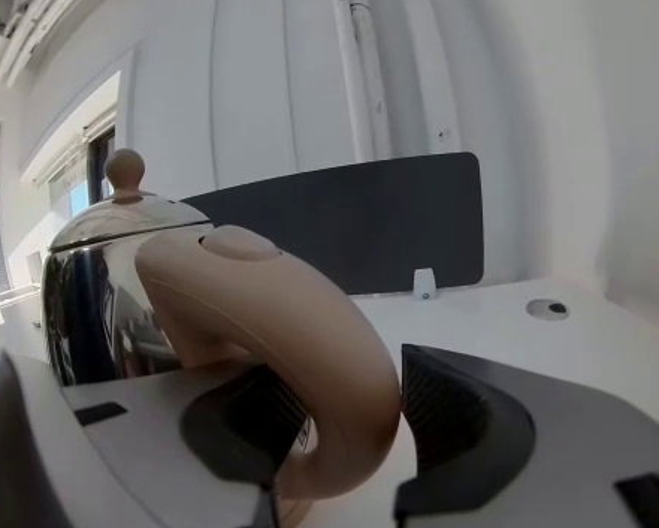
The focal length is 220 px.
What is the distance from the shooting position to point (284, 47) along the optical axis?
56.8 cm

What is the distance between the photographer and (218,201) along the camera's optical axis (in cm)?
44.0

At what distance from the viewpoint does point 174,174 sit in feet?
2.500

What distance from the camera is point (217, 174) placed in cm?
73.2

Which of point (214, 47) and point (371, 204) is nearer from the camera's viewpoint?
point (371, 204)

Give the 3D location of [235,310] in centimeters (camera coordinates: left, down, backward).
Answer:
(3.0, 1.5, -7.1)

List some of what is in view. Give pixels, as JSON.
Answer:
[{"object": "handle", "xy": [310, 359]}]

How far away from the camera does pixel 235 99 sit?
649mm

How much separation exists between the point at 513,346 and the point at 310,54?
0.910 metres

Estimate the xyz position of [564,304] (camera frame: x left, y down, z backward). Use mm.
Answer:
(-369, 79, -251)

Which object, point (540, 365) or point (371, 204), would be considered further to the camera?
point (371, 204)

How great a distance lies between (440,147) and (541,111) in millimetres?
312

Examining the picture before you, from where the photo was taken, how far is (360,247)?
39.9cm

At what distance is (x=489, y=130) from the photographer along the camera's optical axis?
0.526 metres

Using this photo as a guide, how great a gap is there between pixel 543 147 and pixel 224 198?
0.799 m

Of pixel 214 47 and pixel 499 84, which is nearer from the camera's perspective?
pixel 499 84

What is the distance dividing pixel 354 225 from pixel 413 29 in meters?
0.635

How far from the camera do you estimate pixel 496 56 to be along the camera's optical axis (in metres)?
0.423
